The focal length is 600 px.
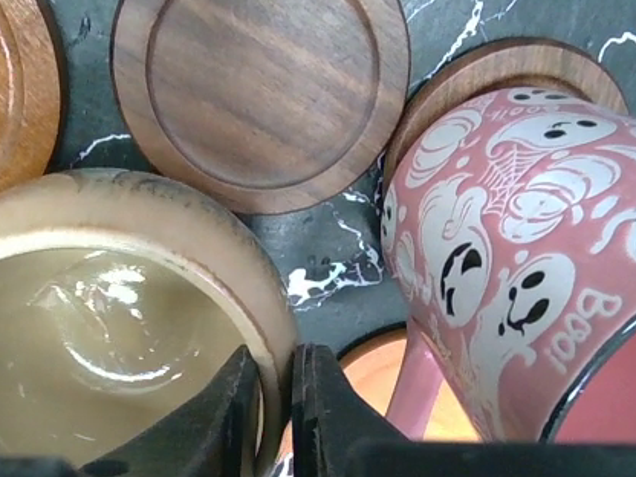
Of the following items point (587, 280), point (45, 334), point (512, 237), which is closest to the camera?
point (587, 280)

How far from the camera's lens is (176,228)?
0.419 feet

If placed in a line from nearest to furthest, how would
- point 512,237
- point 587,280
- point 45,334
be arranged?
point 587,280 < point 512,237 < point 45,334

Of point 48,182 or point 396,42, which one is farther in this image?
point 396,42

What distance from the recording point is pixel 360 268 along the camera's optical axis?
0.734 ft

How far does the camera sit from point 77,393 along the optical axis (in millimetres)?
172

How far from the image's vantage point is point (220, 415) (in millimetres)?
92

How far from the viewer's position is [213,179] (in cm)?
19.4

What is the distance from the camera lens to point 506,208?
13.4 cm

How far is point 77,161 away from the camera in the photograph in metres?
0.191

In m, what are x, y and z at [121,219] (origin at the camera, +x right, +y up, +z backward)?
(-0.040, 0.004, -0.123)

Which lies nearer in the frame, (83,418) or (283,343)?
(283,343)

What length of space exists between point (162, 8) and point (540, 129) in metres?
0.107

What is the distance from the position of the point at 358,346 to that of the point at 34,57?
0.148 metres

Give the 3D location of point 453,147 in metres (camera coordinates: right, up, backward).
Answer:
(0.037, 0.025, -0.170)

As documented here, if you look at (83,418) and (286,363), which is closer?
(286,363)

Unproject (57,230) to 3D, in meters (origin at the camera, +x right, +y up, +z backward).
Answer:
(-0.051, 0.002, -0.117)

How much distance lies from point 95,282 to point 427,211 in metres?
0.097

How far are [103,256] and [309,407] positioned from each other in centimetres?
9.7

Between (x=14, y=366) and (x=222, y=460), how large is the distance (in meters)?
0.108

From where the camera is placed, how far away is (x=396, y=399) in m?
0.186

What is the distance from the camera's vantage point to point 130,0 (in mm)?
170

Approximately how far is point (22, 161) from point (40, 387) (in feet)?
0.219
